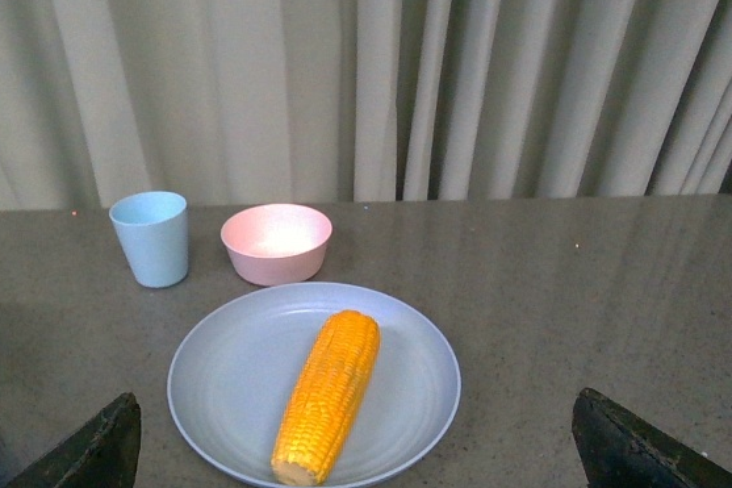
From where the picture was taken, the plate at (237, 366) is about 43.6 cm away.
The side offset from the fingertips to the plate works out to 7.1 cm left.
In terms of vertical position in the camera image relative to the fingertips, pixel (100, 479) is further down.
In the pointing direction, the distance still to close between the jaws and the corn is 19.3 cm.
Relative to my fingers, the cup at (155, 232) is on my left.
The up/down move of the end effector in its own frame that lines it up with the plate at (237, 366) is 20.5 cm down.
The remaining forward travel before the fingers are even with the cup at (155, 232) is 38.5 cm.
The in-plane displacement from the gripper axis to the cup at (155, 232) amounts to 15.9 cm left and 13.6 cm down.
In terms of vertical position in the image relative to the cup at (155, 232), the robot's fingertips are further down.
